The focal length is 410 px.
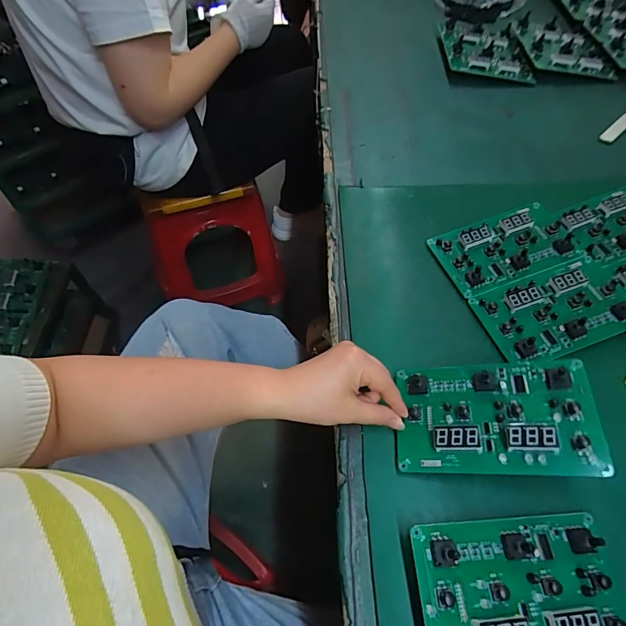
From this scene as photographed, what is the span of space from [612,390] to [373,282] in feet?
0.915

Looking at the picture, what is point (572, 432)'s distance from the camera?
0.342 metres

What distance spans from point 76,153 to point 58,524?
1.282m

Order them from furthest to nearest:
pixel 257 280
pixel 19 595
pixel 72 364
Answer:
pixel 257 280
pixel 72 364
pixel 19 595

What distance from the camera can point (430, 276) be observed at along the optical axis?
0.514 m

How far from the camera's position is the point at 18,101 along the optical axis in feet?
3.465

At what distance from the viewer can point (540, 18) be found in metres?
0.900

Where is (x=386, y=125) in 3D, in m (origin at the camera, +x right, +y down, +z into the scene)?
(0.127, -0.323, 0.697)

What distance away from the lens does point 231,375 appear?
1.167 ft

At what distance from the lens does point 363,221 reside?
21.96 inches

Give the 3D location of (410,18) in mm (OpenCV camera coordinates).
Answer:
(226, -684, 941)

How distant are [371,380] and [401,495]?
112 mm

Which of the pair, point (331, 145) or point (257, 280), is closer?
point (331, 145)

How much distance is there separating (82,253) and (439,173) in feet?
4.267

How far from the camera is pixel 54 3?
0.595m

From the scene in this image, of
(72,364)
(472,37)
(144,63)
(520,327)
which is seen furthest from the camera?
(472,37)

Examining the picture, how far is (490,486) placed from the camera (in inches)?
14.71

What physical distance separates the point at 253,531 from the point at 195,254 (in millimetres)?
938

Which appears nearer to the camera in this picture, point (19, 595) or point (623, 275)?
point (19, 595)

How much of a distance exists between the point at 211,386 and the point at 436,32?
935 millimetres

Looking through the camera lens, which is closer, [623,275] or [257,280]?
[623,275]

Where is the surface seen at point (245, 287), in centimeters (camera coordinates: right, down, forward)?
(-20.0, -7.6, 119.8)

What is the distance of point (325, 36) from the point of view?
2.929 feet
